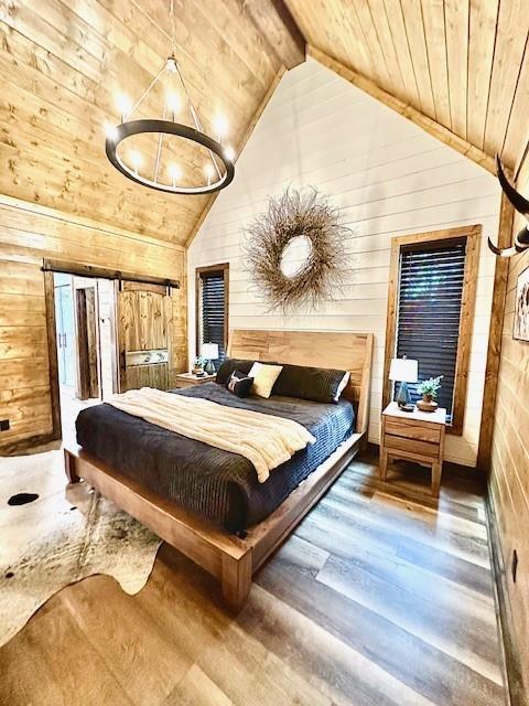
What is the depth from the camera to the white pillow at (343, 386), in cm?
313.5
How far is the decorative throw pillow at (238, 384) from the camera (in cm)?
322.5
